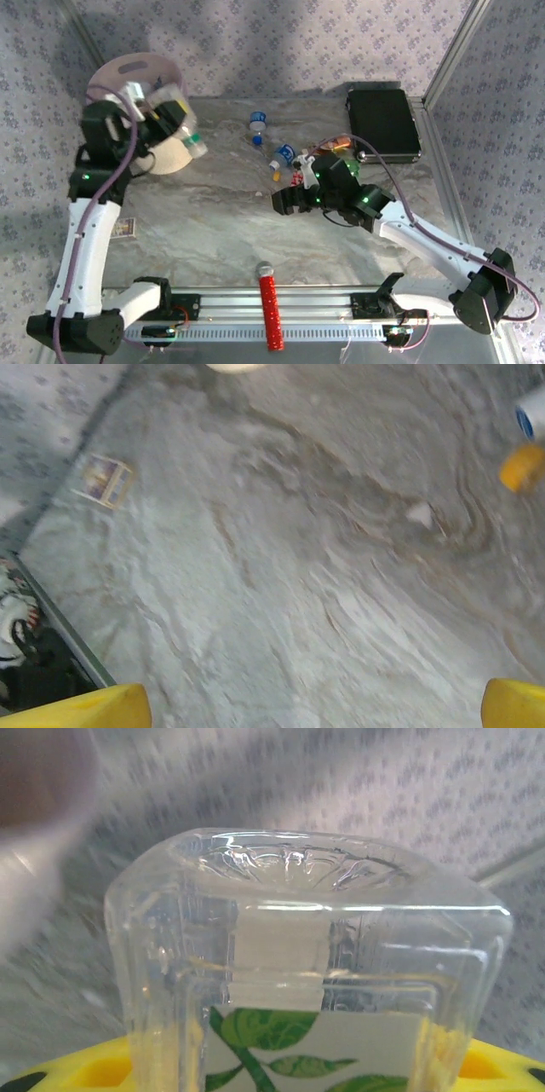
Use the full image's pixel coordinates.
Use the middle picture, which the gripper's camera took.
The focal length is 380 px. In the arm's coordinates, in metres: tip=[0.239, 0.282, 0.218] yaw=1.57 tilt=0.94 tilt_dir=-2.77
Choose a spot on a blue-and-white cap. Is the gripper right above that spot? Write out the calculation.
Blue-and-white cap: pixel (541, 411)
Going straight down, the gripper lands at: (446, 710)
Error right in the picture ≈ 0.095 m
Error up in the picture ≈ 0.176 m
Picture right, in the arm's axes = (cos(yaw), sin(yaw)) = (cos(1.57), sin(1.57)) = (0.001, 1.000)
Picture up, in the arm's axes = (-sin(yaw), cos(yaw)) = (-1.000, 0.001)
Move = error right * picture right + error up * picture up = 0.095 * (0.001, 1.000) + 0.176 * (-1.000, 0.001) = (-0.176, 0.095) m
Target = tip + move = (0.239, 0.282) + (-0.176, 0.095) = (0.063, 0.377) m
Distance to move = sqrt((-0.176)^2 + 0.095^2) = 0.200 m
Lined up (within 0.02 m)? 0.200 >= 0.02, so no
